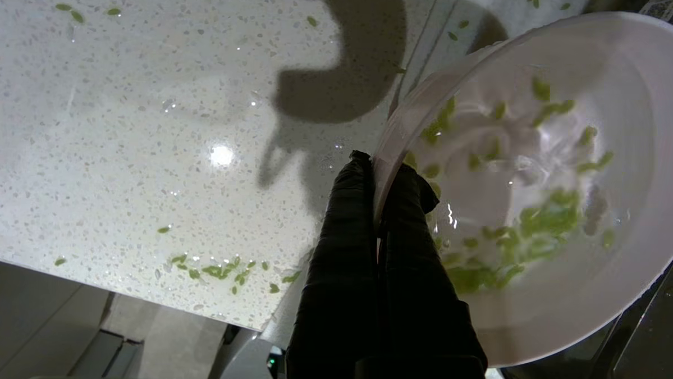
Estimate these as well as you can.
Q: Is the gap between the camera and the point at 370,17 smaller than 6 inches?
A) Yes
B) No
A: B) No
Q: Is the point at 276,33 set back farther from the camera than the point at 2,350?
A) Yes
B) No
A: B) No
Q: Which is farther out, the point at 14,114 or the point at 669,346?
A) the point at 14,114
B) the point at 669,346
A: A) the point at 14,114
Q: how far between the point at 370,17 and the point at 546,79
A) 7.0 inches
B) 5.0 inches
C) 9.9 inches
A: A) 7.0 inches
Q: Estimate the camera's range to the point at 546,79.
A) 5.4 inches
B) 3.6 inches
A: A) 5.4 inches
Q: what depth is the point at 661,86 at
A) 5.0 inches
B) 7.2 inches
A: A) 5.0 inches
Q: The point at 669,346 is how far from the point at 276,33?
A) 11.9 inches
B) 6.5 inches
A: A) 11.9 inches
